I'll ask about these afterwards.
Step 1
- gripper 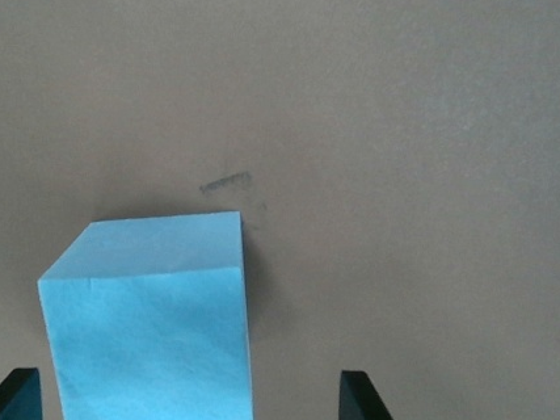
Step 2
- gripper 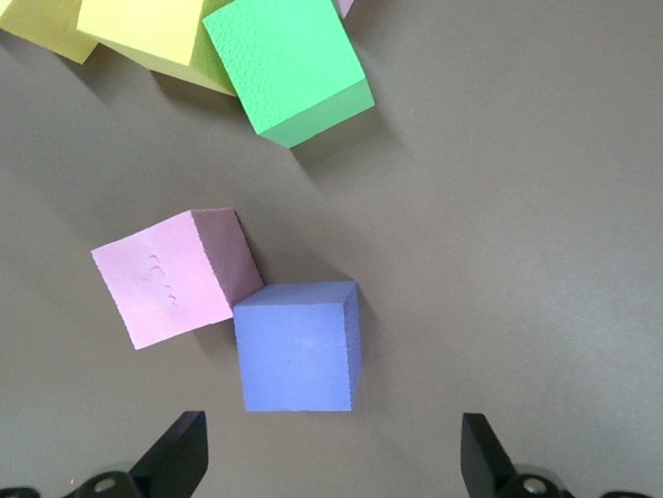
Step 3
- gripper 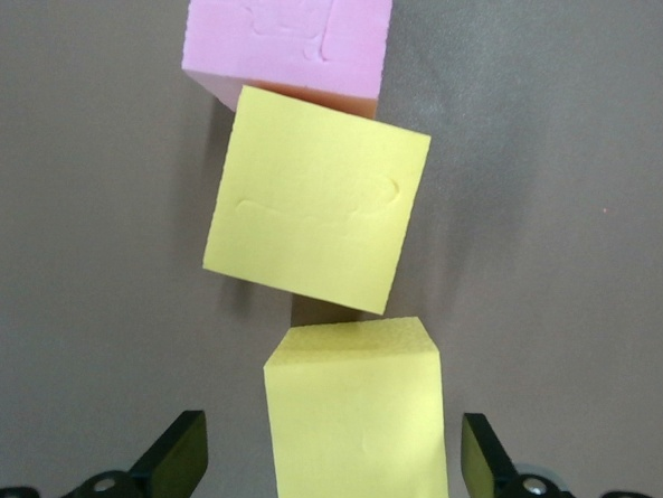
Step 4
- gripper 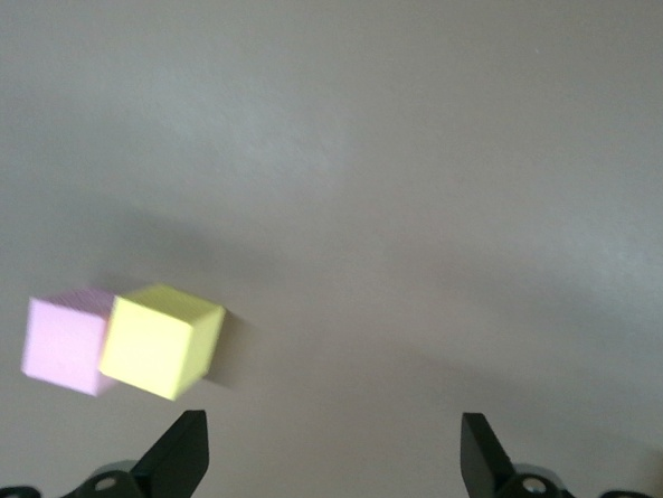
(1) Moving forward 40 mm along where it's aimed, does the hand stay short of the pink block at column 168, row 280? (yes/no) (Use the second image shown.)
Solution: Yes.
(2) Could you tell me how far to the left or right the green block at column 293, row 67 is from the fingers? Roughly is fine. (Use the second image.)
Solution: Left by 22 mm.
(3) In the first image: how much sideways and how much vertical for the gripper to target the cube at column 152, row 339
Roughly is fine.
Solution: Left by 9 mm / up by 26 mm.
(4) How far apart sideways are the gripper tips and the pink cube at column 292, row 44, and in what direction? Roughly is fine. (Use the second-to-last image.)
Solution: Left by 11 mm.
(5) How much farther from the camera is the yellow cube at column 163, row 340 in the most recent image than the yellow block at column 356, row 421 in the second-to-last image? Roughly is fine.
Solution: 169 mm.
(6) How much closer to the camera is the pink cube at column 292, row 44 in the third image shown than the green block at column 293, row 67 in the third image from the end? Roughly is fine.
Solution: 73 mm.
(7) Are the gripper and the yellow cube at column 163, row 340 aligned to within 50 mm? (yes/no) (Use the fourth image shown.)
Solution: No.
